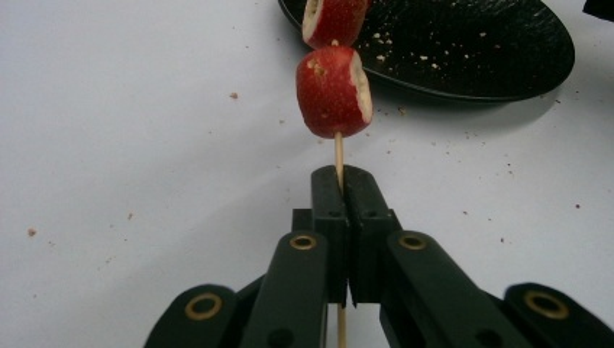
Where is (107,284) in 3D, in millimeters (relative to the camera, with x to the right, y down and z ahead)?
(-72, 40, 112)

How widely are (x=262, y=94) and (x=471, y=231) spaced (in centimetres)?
12.8

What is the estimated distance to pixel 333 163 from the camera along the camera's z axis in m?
0.157

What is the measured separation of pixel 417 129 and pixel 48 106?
194mm

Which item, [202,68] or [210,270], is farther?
[202,68]

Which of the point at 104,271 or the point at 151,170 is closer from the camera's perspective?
the point at 104,271

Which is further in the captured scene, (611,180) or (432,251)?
(611,180)

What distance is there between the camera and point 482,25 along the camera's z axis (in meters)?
0.237

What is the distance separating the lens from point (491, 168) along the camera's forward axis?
16.6cm

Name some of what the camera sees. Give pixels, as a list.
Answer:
- thin wooden skewer (338, 152)

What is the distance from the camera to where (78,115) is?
0.511 ft

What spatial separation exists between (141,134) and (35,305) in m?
0.080

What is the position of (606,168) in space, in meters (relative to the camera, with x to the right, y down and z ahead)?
(0.169, -0.003, 0.176)

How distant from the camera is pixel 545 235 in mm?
146

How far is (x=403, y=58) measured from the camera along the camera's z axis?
0.198 metres

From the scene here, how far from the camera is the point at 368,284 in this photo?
0.074 metres

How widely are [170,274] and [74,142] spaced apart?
0.083 meters

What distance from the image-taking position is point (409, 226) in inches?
5.54
